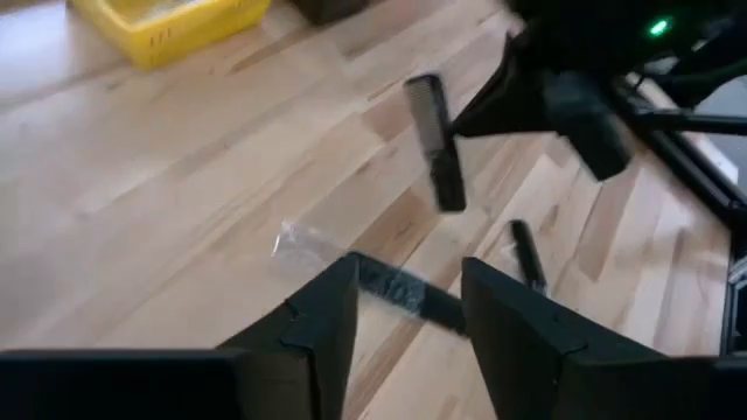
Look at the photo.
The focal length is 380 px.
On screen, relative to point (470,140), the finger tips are lower.
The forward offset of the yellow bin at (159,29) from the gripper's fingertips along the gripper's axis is 19 centimetres.
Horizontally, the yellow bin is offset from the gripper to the left.
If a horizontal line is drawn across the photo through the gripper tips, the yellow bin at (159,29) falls above it.
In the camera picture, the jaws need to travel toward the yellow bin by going up.
